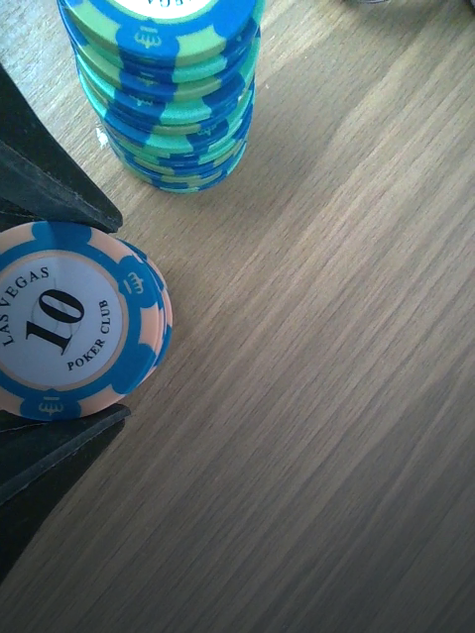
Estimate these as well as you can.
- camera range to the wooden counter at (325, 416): 12.1 centimetres.
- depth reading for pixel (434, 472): 12.7 centimetres.
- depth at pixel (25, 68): 10.7 centimetres.
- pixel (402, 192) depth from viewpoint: 12.5 centimetres.
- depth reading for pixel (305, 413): 12.0 centimetres.
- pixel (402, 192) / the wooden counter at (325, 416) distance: 7.6 centimetres.
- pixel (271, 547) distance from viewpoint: 11.8 centimetres.
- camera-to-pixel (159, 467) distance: 11.3 centimetres.
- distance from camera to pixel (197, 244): 11.5 centimetres.
